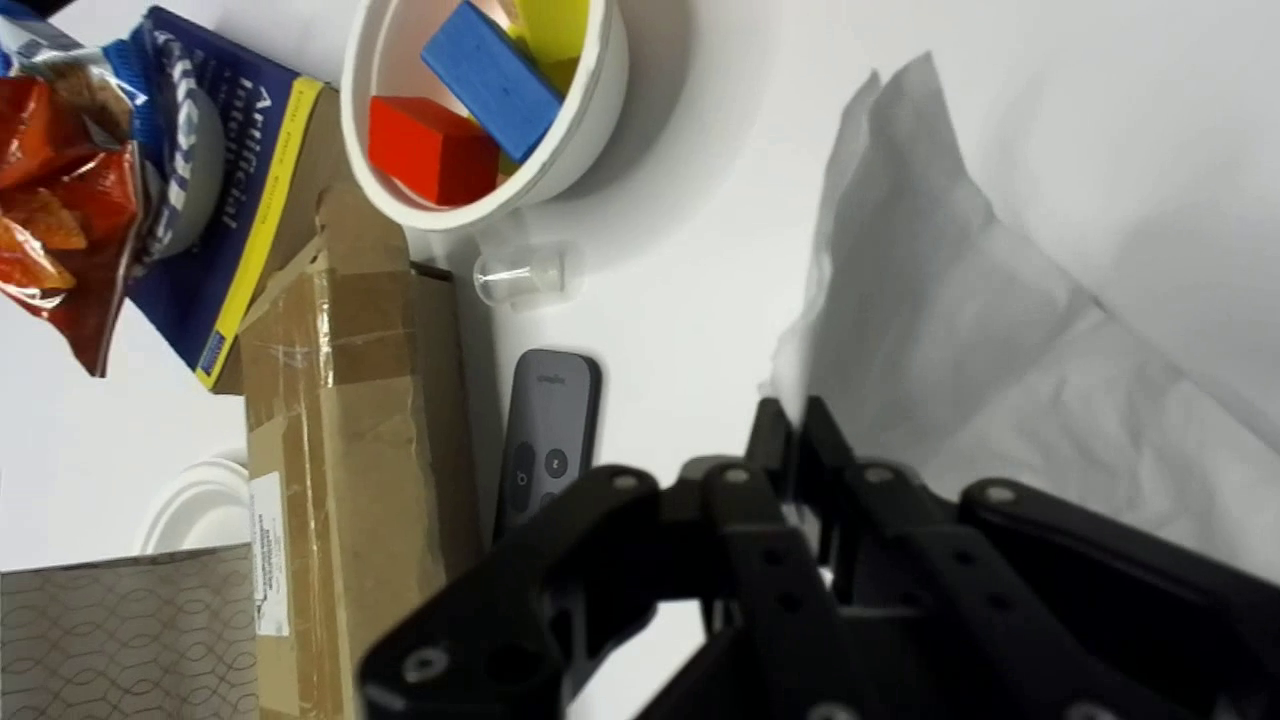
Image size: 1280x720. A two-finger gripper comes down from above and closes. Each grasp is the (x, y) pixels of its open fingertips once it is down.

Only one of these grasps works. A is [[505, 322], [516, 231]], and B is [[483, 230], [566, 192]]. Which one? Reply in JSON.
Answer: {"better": "A", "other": "misses"}

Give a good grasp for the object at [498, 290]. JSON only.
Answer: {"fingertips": [[516, 200], [544, 346]]}

